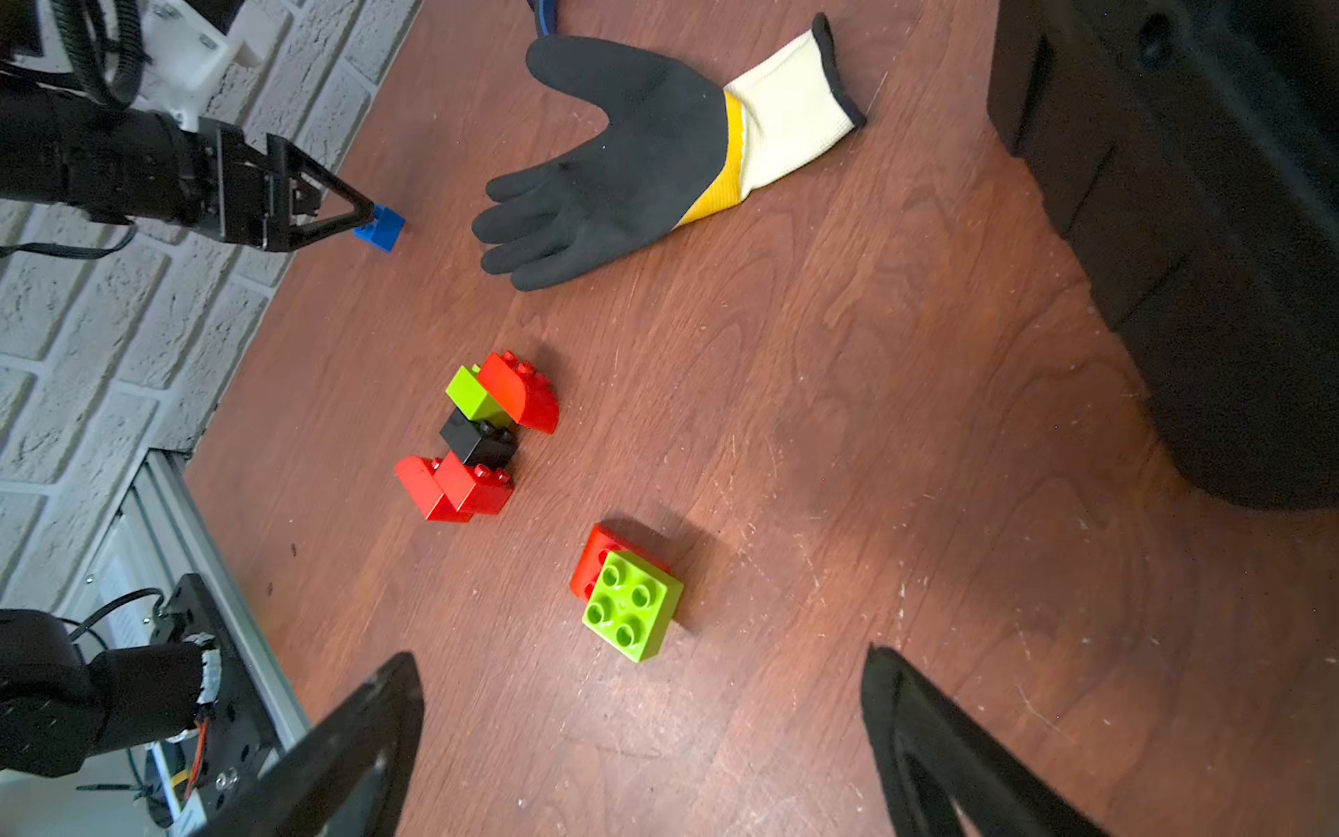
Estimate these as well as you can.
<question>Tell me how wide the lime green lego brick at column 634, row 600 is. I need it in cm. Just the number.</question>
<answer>3.5</answer>
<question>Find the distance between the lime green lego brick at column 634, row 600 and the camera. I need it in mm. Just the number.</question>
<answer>197</answer>
